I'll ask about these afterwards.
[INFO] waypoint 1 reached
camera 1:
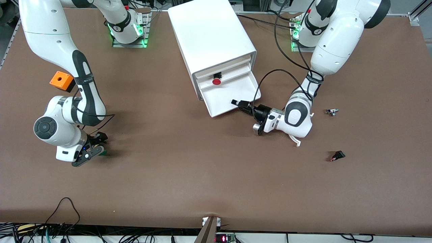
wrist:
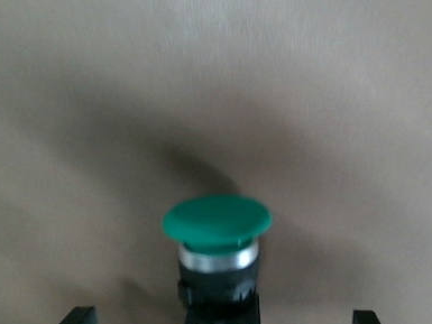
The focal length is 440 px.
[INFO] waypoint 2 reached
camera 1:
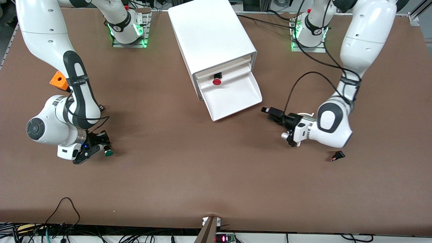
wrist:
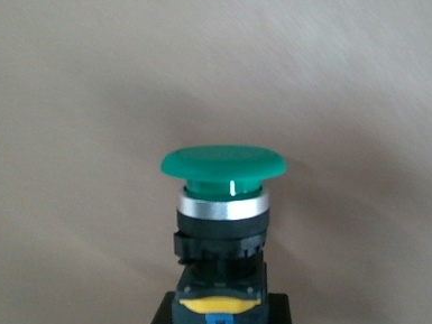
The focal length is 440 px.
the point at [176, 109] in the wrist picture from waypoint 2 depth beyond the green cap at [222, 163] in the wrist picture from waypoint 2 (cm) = 5
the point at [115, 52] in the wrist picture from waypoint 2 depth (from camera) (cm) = 18
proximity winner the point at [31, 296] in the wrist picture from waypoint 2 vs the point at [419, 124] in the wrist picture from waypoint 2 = point at [419, 124] in the wrist picture from waypoint 2
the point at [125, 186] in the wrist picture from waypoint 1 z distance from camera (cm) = 17
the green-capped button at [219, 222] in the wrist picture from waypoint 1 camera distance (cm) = 15
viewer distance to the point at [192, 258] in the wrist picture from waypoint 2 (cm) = 13
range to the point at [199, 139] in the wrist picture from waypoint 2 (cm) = 18
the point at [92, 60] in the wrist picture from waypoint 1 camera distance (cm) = 16
